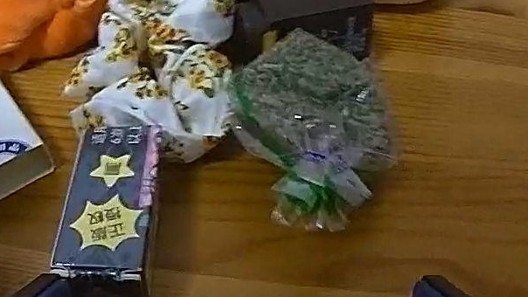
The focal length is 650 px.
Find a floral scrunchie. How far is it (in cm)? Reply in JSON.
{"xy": [159, 51], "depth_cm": 22.2}
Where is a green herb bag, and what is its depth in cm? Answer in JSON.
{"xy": [313, 115], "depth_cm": 18.9}
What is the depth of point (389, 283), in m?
0.180
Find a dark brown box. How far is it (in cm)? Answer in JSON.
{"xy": [306, 10], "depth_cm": 22.1}
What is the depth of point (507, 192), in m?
0.203
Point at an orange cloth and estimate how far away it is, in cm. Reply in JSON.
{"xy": [54, 10], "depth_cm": 23.9}
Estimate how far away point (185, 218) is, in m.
0.197
